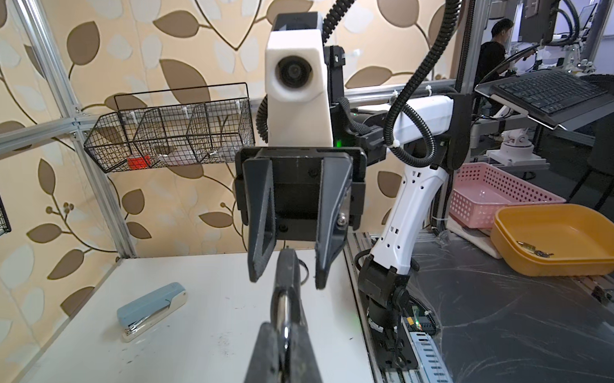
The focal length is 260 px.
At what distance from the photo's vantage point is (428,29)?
64.1cm

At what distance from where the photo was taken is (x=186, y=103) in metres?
0.671

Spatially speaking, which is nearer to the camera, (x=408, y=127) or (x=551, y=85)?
(x=408, y=127)

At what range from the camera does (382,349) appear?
512 millimetres

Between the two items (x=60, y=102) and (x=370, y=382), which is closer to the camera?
(x=370, y=382)

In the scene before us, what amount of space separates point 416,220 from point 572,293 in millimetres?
434

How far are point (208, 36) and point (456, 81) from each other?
2.007 ft

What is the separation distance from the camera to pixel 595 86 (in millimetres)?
704

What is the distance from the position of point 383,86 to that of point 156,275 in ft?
2.589

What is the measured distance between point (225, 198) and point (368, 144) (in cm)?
61.6

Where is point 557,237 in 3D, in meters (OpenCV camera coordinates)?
(0.643, 0.112, 0.735)

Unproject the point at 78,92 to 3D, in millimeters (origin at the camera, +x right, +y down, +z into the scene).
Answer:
(-619, -250, 659)

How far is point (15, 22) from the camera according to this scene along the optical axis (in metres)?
0.550

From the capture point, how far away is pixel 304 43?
0.490 ft

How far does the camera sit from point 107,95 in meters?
0.664

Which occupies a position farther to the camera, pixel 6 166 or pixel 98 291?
pixel 98 291

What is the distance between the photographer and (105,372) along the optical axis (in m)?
0.493
